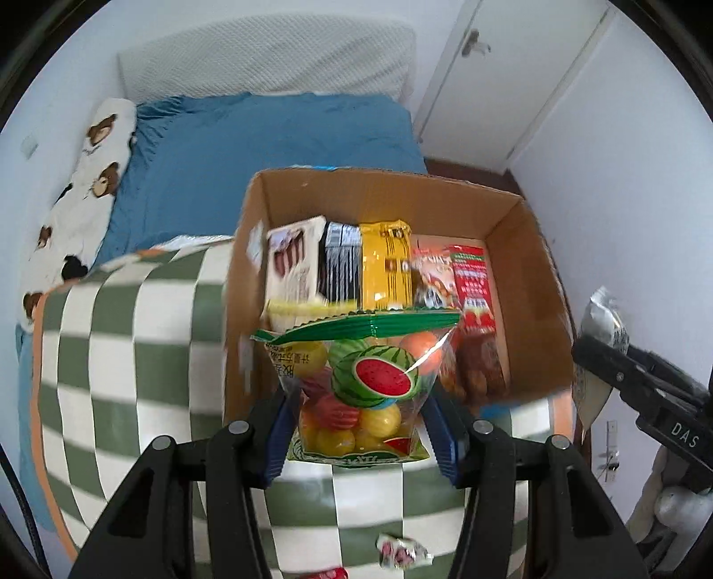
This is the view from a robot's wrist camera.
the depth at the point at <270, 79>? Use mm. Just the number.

954

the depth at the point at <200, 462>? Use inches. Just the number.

2.4

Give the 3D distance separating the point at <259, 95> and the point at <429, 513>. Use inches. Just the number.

61.0

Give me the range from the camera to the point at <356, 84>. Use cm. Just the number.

106.1

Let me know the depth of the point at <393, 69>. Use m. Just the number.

0.997

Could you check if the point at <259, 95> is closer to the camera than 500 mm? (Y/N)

N

